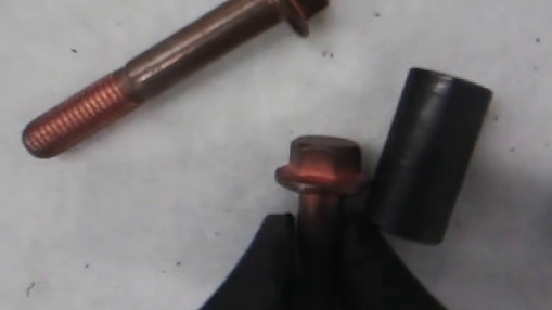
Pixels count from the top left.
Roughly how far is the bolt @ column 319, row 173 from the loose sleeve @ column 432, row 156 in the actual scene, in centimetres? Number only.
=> 2.2
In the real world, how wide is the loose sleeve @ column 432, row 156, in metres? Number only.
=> 0.017
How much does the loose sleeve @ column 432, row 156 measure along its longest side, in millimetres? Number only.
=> 33
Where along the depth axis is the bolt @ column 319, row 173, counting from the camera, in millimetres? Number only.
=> 102
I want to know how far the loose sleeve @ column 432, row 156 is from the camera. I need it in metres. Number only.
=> 0.103
